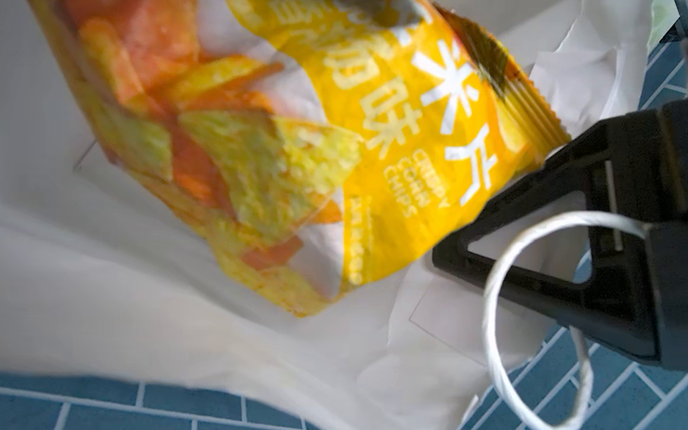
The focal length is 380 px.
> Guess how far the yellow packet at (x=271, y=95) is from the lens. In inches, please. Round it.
3 inches
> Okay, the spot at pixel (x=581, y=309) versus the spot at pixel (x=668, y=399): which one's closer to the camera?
the spot at pixel (x=581, y=309)
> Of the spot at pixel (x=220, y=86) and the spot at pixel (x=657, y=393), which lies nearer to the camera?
the spot at pixel (x=220, y=86)
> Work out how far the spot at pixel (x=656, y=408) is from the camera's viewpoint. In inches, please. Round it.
15 inches
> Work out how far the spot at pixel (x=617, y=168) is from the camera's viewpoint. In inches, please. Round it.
4 inches
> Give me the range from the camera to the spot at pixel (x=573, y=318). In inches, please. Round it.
5 inches
